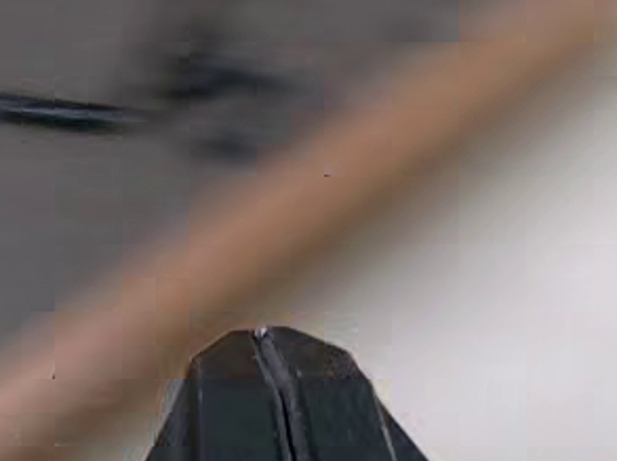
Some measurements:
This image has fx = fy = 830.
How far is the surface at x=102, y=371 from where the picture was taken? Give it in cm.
12.0 cm.
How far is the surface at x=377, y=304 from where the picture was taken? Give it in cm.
13.4 cm.
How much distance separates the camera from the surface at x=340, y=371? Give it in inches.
3.1 in.
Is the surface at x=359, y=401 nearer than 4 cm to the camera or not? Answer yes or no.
No.
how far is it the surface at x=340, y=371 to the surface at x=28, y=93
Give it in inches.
3.9 in.
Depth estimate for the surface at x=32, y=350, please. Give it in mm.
119 mm.
